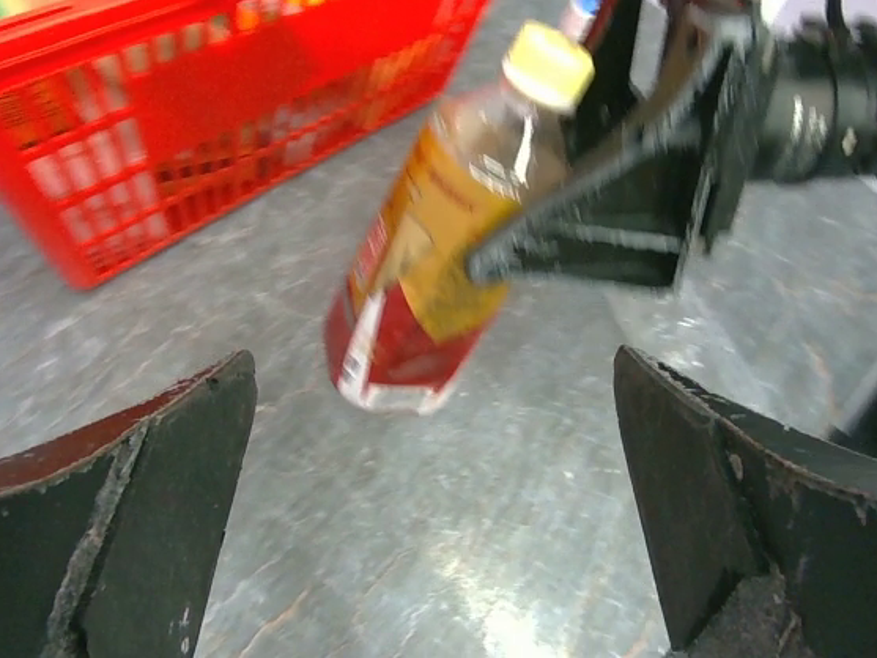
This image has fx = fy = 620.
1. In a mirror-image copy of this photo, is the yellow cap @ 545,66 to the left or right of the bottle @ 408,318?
Left
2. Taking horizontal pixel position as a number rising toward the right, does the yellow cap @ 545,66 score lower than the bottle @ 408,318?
No
